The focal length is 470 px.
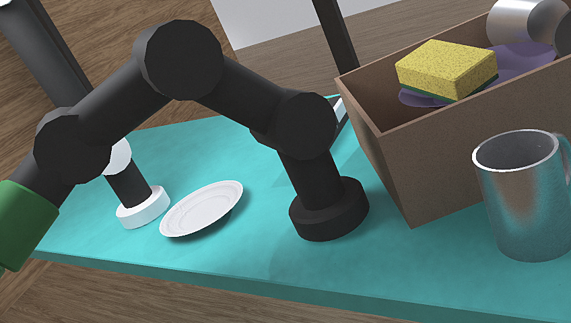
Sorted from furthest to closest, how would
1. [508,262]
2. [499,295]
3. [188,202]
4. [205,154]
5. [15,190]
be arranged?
[205,154] → [188,202] → [15,190] → [508,262] → [499,295]

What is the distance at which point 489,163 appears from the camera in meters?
0.440

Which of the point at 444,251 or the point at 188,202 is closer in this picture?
the point at 444,251

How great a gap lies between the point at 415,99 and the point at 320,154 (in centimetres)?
17.6

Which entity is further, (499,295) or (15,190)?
(15,190)

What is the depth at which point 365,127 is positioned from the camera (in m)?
0.555

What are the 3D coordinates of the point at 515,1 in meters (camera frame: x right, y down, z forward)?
(0.310, -0.215, 0.635)

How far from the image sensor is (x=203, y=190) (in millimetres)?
826

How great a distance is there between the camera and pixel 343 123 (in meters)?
0.856

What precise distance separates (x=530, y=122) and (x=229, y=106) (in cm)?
31.1

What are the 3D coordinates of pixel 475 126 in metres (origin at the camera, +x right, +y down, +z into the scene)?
(0.195, -0.036, 0.483)

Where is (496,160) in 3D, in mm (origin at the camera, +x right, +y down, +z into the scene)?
(198, -1, 442)

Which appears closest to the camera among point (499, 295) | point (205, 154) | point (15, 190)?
point (499, 295)

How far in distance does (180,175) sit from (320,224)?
50.3 cm

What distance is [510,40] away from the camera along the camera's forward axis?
0.644 m

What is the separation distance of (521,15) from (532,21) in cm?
1.8

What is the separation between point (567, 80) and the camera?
471 millimetres

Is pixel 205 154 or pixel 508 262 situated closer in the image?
pixel 508 262

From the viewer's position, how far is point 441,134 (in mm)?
484

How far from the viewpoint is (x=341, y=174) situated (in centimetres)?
70.3

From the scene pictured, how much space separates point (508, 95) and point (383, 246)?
20.2 cm

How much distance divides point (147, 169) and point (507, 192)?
2.889 ft

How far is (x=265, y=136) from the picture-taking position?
53.4 centimetres
